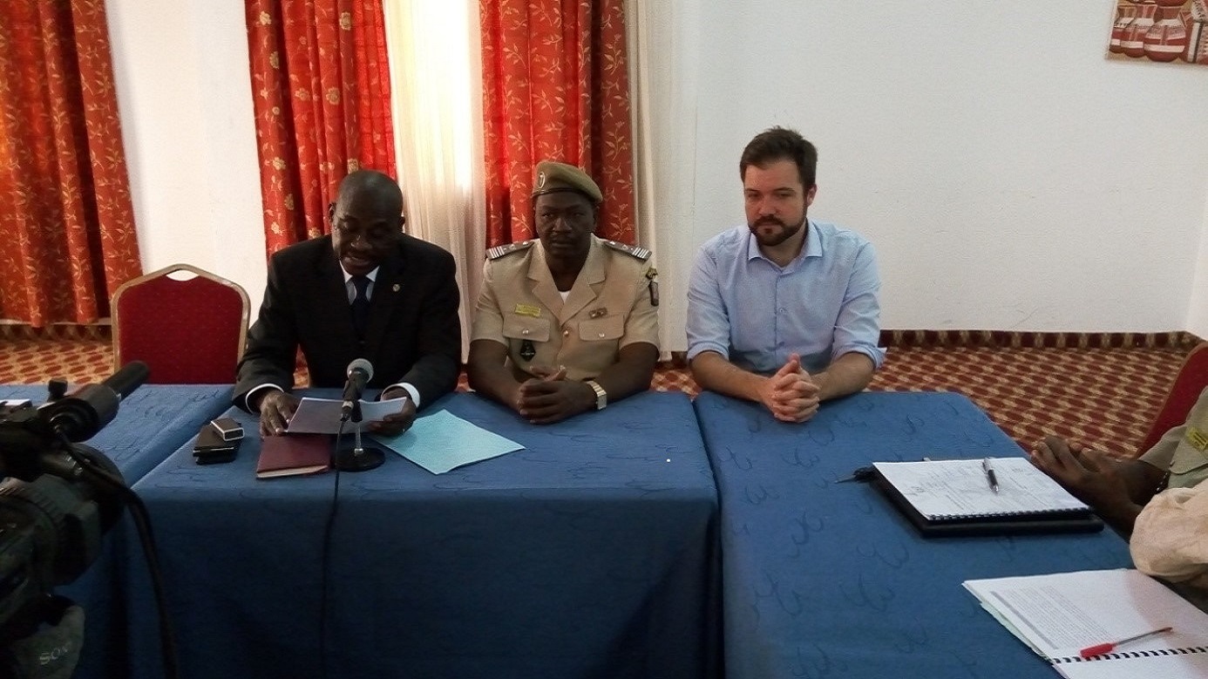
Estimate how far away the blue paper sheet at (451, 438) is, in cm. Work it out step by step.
Edge pixels: (378, 439), (523, 448)
Actual size across the line of sight ≈ 31.9 cm
Size in the image = √((523 − 378)² + (448 − 439)²) = 145 px
Focal length ≈ 790 px
Depth = focal length × actual size / size in the image = 790 × 31.9 / 145 = 173.8 cm
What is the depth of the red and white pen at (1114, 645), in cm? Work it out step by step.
Edge pixels: (1079, 655), (1171, 631)
Actual size across the line of sight ≈ 12.5 cm
Size in the image = √((1171 − 1079)² + (655 − 631)²) = 95 px
Depth = focal length × actual size / size in the image = 790 × 12.5 / 95 = 103.9 cm
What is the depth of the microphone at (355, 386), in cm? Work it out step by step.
Edge pixels: (362, 358), (351, 421)
Actual size across the line of sight ≈ 13.1 cm
Size in the image = √((362 − 351)² + (421 − 358)²) = 64 px
Depth = focal length × actual size / size in the image = 790 × 13.1 / 64 = 161.7 cm
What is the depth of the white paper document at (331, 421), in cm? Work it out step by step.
Edge pixels: (294, 412), (403, 412)
Actual size across the line of sight ≈ 22.9 cm
Size in the image = 403 − 294 = 109 px
Depth = focal length × actual size / size in the image = 790 × 22.9 / 109 = 166.0 cm
